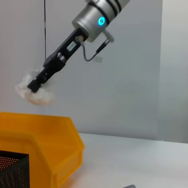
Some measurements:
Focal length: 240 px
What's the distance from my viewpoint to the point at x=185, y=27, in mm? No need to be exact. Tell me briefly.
Depth: 2277 mm.

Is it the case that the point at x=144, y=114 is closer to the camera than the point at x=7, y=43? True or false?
false

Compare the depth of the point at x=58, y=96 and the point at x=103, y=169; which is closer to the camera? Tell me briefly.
The point at x=103, y=169, it seems.

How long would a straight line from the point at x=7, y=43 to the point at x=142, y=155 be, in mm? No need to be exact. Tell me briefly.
Around 467 mm.

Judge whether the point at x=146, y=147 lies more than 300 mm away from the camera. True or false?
true

